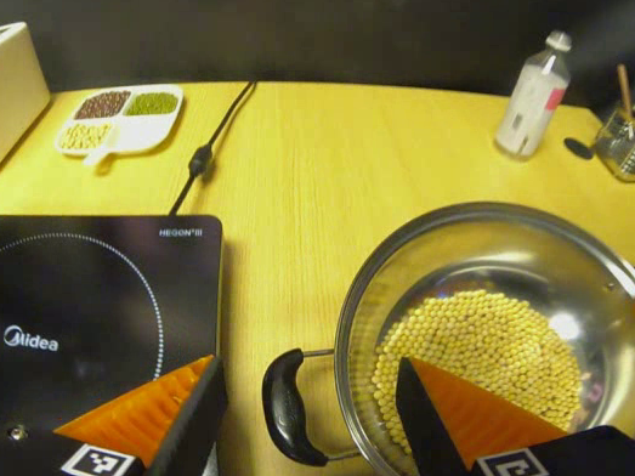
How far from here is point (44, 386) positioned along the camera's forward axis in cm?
18.3

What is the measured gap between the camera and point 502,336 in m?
0.262

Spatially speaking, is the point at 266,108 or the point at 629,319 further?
the point at 266,108

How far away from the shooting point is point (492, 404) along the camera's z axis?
108 mm

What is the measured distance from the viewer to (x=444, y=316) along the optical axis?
0.890 ft

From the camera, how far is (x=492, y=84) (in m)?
0.528

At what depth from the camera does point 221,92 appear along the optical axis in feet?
1.629

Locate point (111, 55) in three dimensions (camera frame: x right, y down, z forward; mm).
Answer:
(-308, -299, 455)

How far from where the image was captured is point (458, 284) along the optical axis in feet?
0.924

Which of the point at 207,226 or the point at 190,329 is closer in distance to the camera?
the point at 190,329

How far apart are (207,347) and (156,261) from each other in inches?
3.28

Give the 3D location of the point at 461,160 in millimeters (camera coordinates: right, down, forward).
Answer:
(171, -100, 426)

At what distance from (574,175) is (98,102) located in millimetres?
662

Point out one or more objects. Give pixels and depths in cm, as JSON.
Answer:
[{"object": "draped black cloth wall", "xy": [315, 3], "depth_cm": 41.5}, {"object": "yellow wooden table", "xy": [315, 159], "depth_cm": 41.3}]

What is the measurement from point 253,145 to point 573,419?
437 mm

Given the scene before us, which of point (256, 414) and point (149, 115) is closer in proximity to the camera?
point (256, 414)

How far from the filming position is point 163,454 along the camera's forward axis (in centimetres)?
8.2

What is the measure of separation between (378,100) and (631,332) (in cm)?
45.0
